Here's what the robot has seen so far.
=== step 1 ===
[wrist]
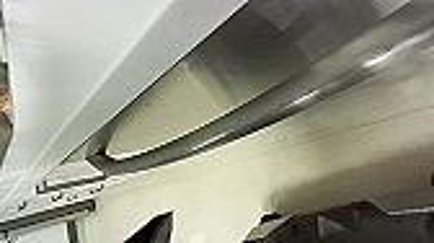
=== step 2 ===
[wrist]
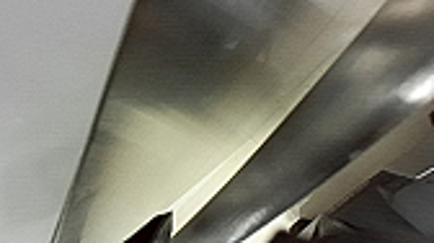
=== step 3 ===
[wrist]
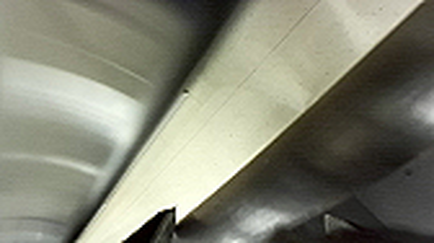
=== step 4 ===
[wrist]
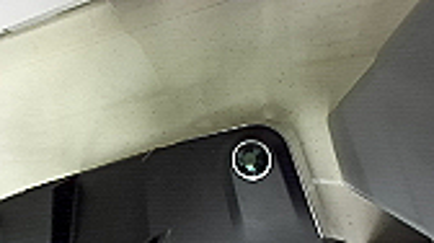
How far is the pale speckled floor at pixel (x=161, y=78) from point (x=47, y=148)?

20.2 inches

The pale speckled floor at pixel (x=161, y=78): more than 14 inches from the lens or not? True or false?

True

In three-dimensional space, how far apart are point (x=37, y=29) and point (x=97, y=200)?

32.3 inches

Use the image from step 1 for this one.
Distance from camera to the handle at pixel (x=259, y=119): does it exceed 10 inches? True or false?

False

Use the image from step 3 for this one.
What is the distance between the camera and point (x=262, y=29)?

29.7 inches

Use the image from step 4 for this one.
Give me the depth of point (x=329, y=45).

23.1 inches

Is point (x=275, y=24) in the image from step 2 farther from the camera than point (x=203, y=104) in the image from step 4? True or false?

False

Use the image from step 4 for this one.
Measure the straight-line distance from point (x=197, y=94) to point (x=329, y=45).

14.5 inches

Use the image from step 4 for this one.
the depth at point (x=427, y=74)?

8.1 inches

